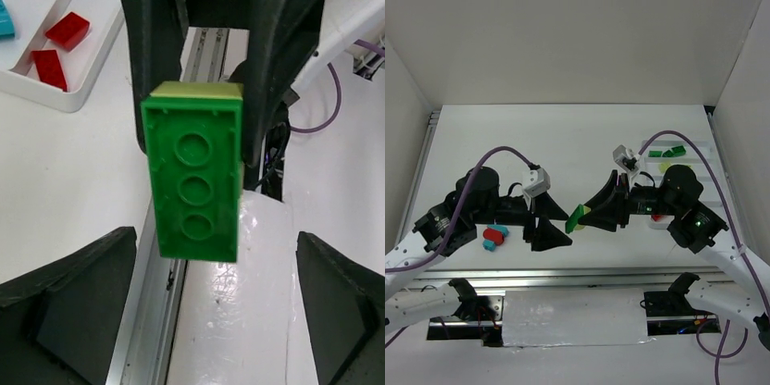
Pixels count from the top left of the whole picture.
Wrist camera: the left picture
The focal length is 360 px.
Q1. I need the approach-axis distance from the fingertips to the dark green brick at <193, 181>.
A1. Approximately 6 millimetres.

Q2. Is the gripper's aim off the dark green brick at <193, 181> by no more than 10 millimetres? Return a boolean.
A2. False

